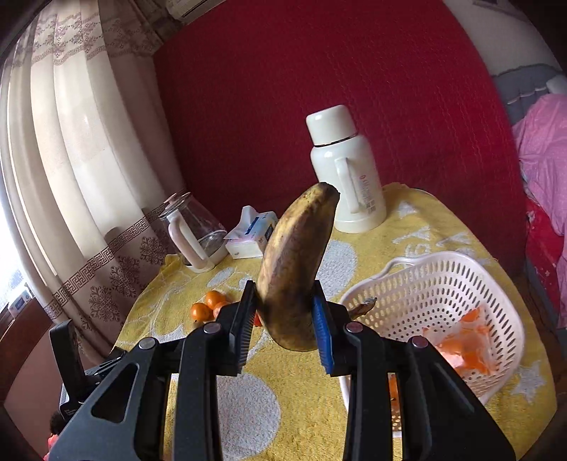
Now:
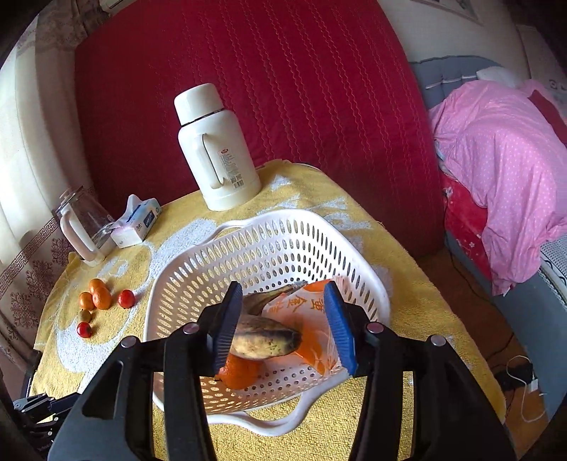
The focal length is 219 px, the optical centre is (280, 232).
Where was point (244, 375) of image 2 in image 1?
hidden
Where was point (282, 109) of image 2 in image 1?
[385, 126]
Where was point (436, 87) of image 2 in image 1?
[516, 102]
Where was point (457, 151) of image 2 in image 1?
[539, 174]
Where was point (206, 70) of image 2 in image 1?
[304, 81]
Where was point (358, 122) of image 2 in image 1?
[454, 142]
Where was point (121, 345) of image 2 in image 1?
on the gripper
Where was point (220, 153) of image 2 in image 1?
[358, 179]
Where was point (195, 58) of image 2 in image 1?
[291, 69]
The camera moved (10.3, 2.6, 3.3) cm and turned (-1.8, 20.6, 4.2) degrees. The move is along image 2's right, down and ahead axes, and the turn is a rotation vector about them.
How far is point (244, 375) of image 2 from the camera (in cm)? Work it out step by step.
Same point in image 1: hidden, so can't triangulate
Depth: about 13.4 cm
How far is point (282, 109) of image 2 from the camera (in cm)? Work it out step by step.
Same point in image 1: (385, 126)
Lens distortion: too large to triangulate
Depth: about 80.4 cm
